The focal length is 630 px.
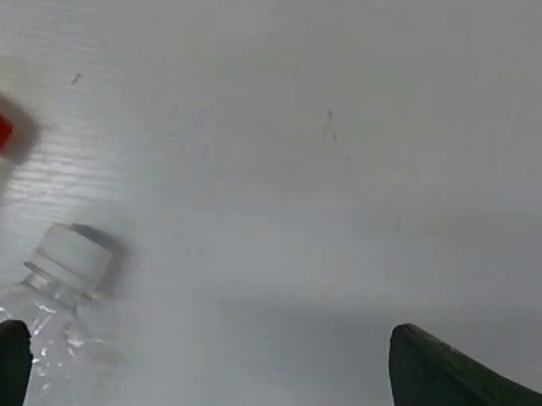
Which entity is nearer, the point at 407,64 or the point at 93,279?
the point at 93,279

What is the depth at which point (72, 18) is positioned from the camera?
0.933ft

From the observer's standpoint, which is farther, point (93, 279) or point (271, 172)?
point (271, 172)

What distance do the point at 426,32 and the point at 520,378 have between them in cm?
16.7

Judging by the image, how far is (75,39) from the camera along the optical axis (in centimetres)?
28.4

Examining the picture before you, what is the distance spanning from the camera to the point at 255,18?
0.290m

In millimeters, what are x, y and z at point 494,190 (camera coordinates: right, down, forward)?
(103, -5, 297)

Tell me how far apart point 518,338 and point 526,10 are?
0.151 meters

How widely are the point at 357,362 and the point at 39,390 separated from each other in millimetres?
150

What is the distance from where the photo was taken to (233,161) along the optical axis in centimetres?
28.9

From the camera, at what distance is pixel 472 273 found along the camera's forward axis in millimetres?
296

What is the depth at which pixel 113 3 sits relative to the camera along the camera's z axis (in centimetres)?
28.6

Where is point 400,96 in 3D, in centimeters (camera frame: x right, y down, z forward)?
(5.9, -4.8, 29.5)

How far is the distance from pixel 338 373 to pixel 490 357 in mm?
72

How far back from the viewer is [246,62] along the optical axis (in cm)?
29.0

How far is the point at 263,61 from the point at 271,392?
153mm

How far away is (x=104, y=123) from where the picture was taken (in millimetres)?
285

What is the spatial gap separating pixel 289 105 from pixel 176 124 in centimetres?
5.2

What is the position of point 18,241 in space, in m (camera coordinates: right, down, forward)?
(-0.117, 0.018, 0.281)

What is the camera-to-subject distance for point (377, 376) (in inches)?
11.51
